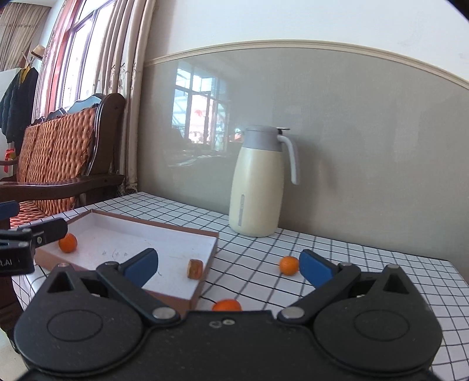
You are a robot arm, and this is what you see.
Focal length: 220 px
> If the small orange at x=67, y=242 slid into the grey lid, which way would the grey lid get knocked from the camera's view, left or right?
right
> An instruction says 'move ___ from the small orange at x=67, y=242 to reach the grey lid' in the camera's view. Which word would make it wrong, right or left?
left
> To crop the grey lid out of the photo while keeping the small orange at x=67, y=242, which edge should you trim from: bottom or top?
top
> If someone accidentally deleted half the image and the part of the woven orange cushion at x=59, y=158 survived, which half went, right or left?
right
> If the picture loses rows of pixels from its bottom, does the small orange at x=67, y=242 outlast the grey lid?
no
